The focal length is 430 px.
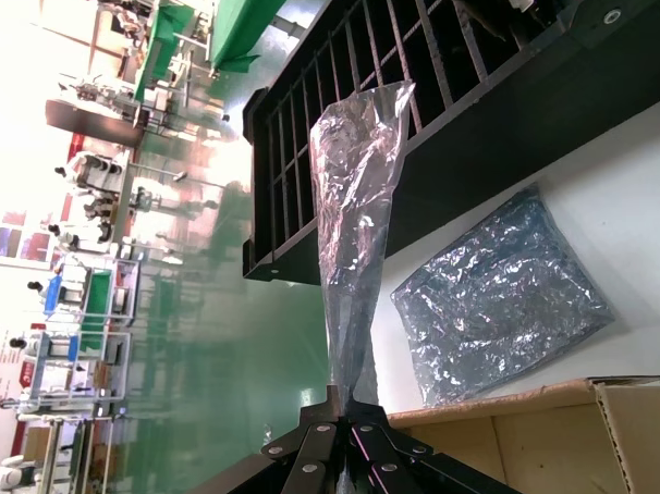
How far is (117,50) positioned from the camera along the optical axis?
21.697 ft

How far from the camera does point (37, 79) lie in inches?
245.71

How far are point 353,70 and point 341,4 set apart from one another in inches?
4.53

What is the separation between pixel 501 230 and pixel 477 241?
0.103 ft

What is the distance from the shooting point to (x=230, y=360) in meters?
3.48

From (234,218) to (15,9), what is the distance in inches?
198.86

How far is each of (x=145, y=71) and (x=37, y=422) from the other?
4846 millimetres

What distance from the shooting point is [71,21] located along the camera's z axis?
20.541ft

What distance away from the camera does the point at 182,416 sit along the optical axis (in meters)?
4.20

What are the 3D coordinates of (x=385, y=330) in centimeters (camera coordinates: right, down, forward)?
(7.6, 11.6, 59.7)

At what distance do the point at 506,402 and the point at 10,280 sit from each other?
7635 millimetres

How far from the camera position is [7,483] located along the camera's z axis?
5.36 meters

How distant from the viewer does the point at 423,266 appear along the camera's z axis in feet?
1.77

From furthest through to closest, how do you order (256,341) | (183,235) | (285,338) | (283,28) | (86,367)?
(86,367), (183,235), (256,341), (285,338), (283,28)

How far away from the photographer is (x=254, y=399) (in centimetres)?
301.5

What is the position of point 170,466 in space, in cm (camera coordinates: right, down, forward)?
(-158.6, 218.2, 421.0)

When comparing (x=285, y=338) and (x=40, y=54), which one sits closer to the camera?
(x=285, y=338)

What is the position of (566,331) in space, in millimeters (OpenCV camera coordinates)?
(214, 76, 388)

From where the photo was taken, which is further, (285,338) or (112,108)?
(112,108)

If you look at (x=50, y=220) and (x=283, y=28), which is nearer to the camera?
(x=283, y=28)

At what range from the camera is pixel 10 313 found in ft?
19.90

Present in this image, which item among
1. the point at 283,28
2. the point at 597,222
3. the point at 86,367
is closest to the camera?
the point at 597,222

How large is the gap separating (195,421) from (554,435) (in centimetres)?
401.3
